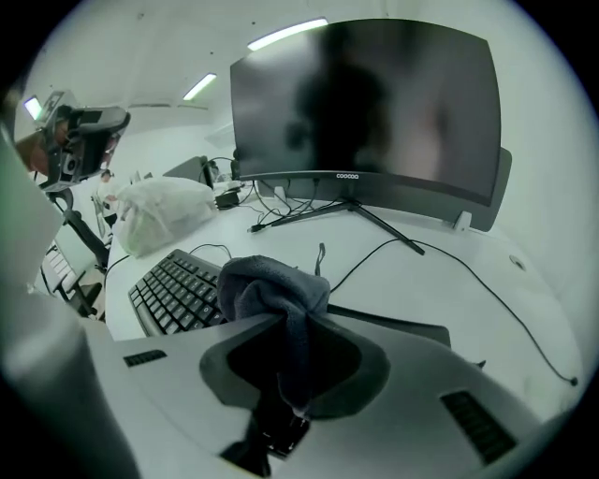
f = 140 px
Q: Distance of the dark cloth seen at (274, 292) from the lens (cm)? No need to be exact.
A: 10 centimetres
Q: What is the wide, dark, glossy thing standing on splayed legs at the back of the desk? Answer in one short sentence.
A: It is a curved computer monitor.
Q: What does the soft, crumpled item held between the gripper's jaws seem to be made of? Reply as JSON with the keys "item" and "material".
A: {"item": "crumpled item in the gripper", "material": "fabric"}
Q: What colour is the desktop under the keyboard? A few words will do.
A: White or very pale
